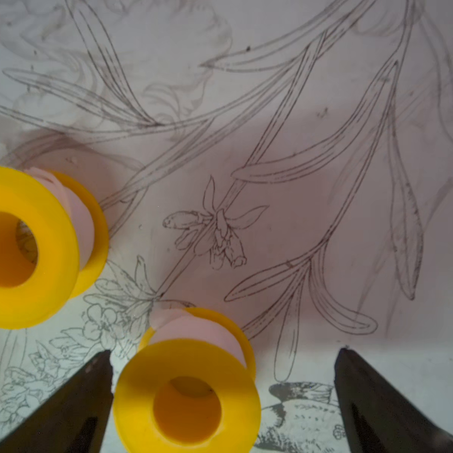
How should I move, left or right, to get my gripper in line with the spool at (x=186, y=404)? left
